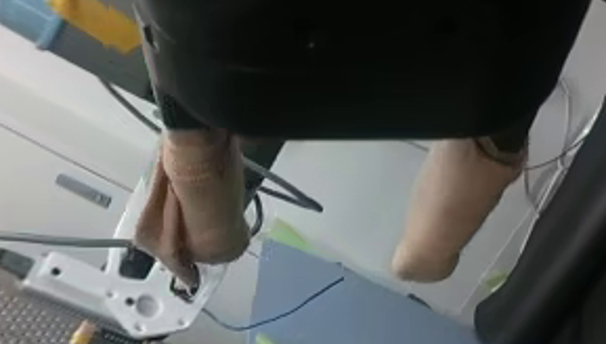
- Does point <575, 212> lie beyond 3ft of the camera? (yes/no)
- yes
- Check the photo: how much farther is point <99, 183> than point <74, 328>? Give it in feet.
- 1.5ft
- What depth would a depth sensor at the camera report for point <420, 321>? Give it in feet.
- 4.5ft
